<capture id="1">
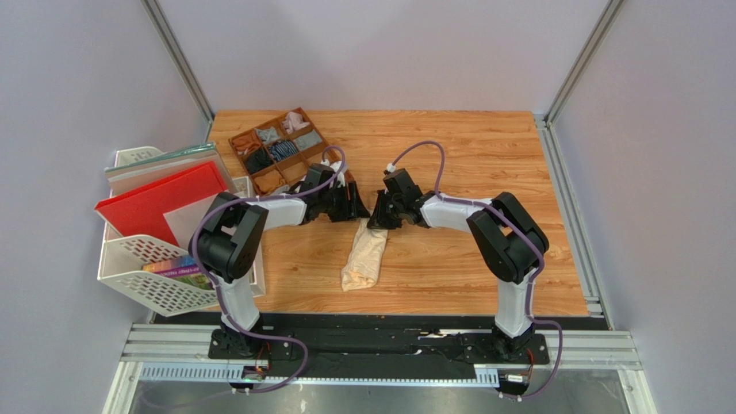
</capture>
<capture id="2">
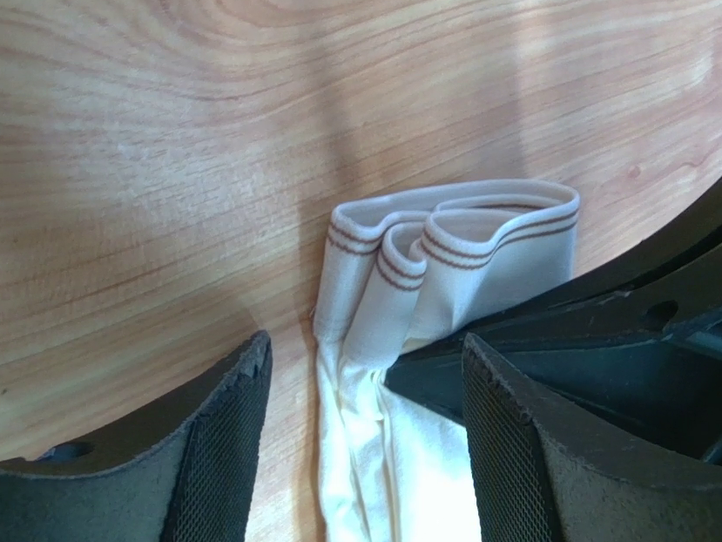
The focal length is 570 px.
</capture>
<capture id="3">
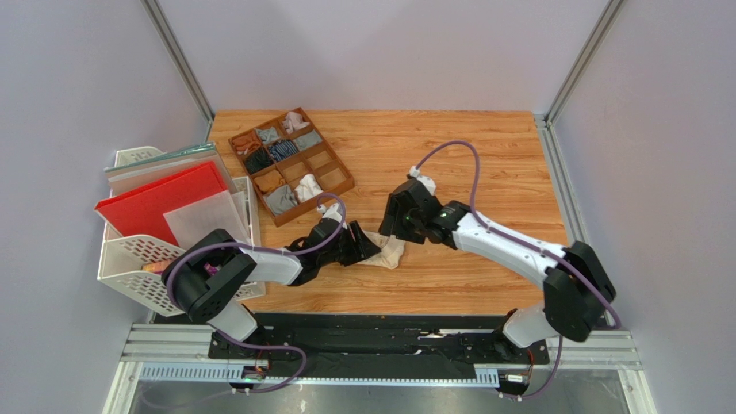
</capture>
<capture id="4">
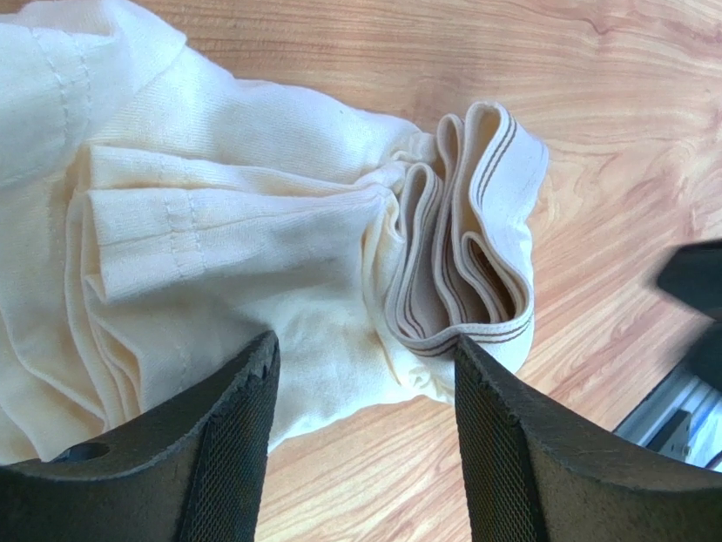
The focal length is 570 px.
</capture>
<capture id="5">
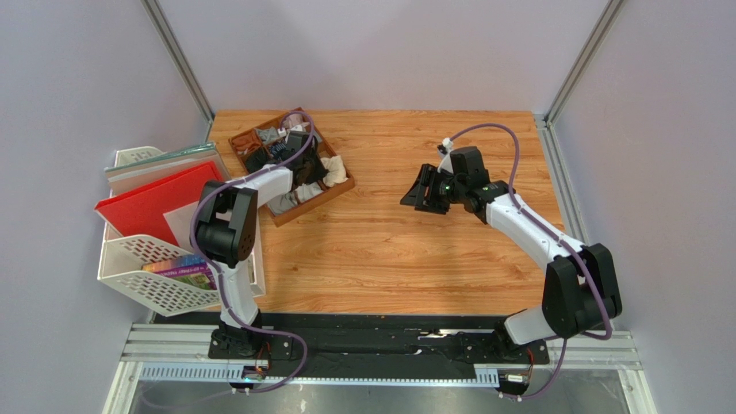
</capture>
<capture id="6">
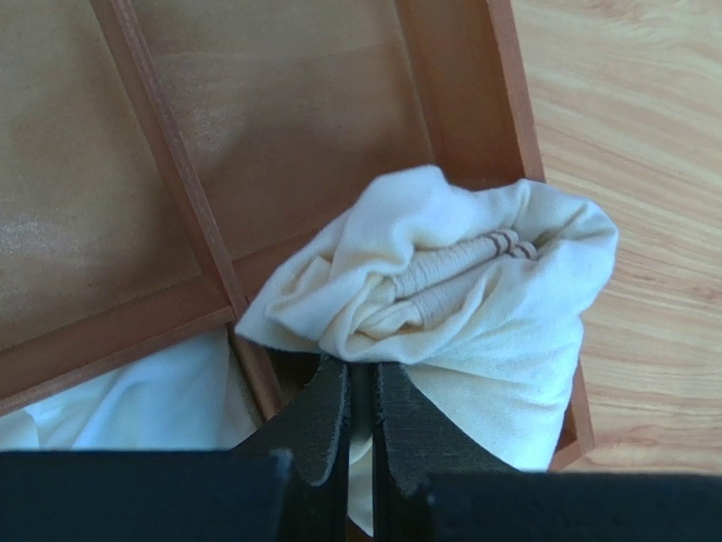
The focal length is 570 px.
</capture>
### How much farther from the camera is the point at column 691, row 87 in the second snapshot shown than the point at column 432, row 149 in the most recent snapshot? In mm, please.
69

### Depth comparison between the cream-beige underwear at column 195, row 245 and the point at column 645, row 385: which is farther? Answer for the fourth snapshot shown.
point at column 645, row 385

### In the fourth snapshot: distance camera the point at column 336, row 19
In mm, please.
155

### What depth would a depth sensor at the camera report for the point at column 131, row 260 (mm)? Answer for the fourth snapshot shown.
97

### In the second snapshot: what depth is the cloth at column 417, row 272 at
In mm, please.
144

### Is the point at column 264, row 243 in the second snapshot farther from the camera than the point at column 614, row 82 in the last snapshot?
no

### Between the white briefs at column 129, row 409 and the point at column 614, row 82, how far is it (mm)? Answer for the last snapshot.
206

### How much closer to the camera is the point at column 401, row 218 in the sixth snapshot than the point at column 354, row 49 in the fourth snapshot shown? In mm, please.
37

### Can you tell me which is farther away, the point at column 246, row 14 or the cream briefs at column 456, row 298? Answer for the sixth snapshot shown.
point at column 246, row 14

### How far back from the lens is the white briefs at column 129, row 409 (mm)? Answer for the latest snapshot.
130

